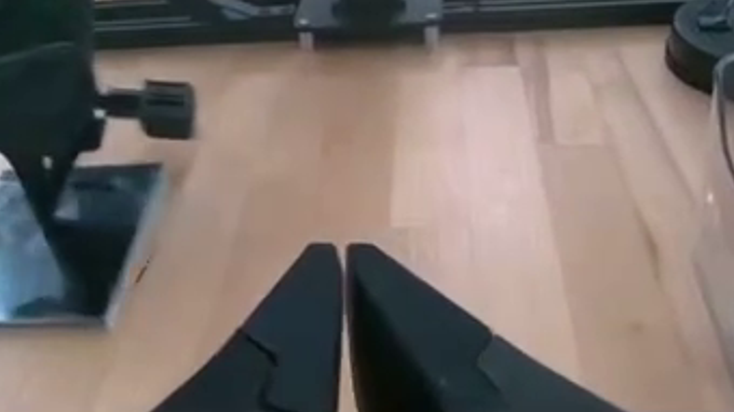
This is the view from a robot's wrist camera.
Is pixel (x=147, y=369) more remote from the camera than pixel (x=232, y=385)? Yes or no?
Answer: yes
Distance, pixel (x=232, y=385) to pixel (x=65, y=14)? No need to be exact. Spell it out.
Answer: thirty-five centimetres
Taking pixel (x=663, y=311) as the closer one, how much farther is pixel (x=523, y=26)? No need to be exact. Spell it out.
Answer: twenty-four centimetres
In terms of depth, which comes first from the camera: pixel (x=601, y=335) or pixel (x=443, y=7)?
Answer: pixel (x=601, y=335)
